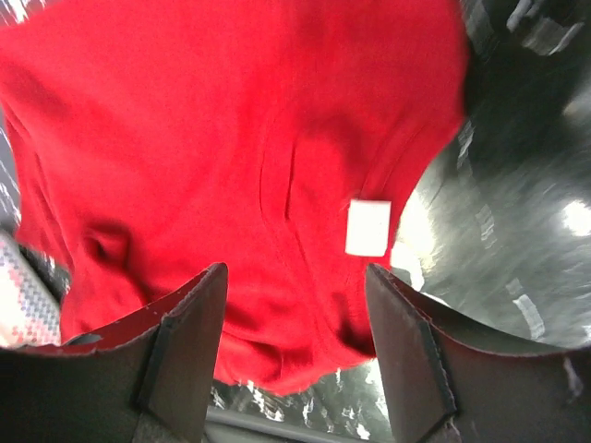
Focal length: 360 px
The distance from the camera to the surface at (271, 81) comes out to 18.5 centimetres.
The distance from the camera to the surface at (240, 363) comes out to 30.7 centimetres.
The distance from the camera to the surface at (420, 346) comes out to 8.4 centimetres.
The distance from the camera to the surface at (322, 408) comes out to 32.2 centimetres.
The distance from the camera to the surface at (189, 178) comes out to 25.2 centimetres.
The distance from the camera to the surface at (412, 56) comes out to 15.0 centimetres.
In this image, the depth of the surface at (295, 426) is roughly 36.4 centimetres.
